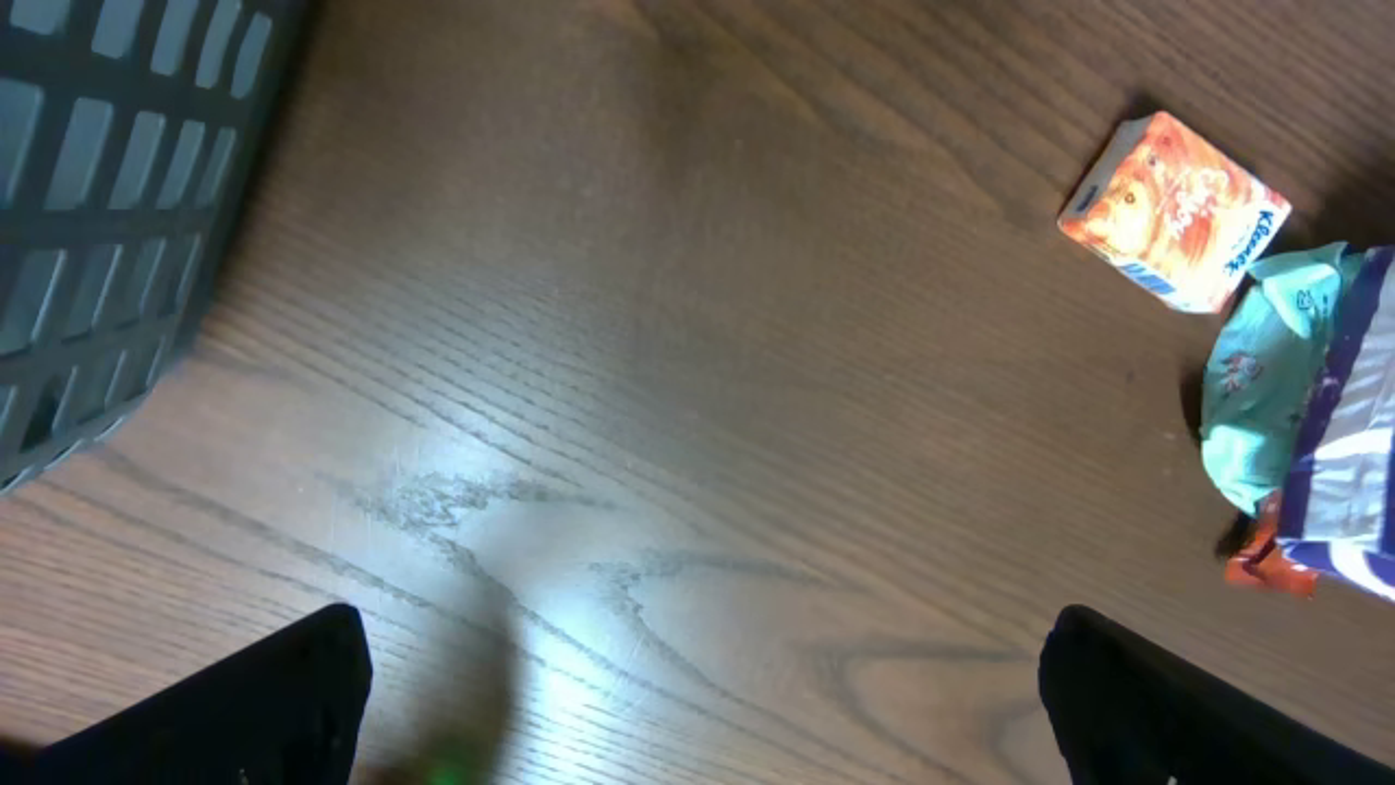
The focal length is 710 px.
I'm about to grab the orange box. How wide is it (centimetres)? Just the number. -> 7.4
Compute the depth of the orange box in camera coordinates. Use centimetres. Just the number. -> 28.3
